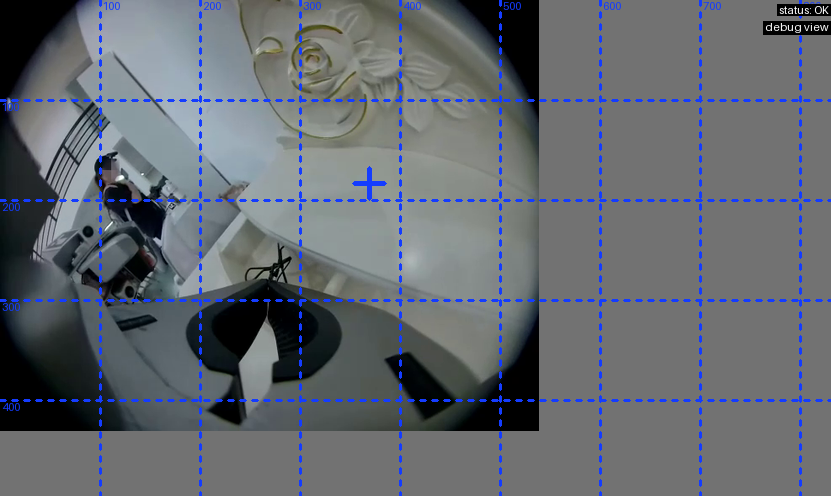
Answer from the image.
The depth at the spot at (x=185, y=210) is 71.7 centimetres.
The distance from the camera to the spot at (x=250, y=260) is 19.8 centimetres.
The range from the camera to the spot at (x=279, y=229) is 11.2 centimetres.
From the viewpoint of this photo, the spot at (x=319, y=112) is 11.4 centimetres away.
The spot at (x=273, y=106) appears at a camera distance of 13.5 centimetres.
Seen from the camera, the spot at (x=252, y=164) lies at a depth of 42.3 centimetres.
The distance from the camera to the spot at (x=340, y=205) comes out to 9.4 centimetres.
